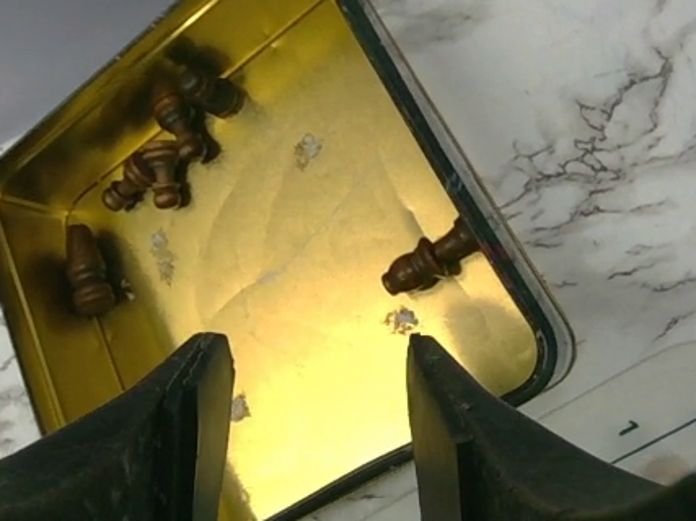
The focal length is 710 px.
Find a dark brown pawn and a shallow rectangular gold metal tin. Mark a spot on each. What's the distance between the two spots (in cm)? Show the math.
Dark brown pawn: pixel (85, 266), depth ≈ 29.9 cm
Shallow rectangular gold metal tin: pixel (339, 179), depth ≈ 27.0 cm
Gap across the image ≈ 11.2 cm
Depth gap = 29.9 - 27.0 = 2.9 cm
Total distance = √(gap across the image² + depth gap²) = √(11.2² + 2.9²) = 11.6 cm
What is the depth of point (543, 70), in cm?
24.2
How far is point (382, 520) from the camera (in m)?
0.246
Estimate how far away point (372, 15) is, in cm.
27.3
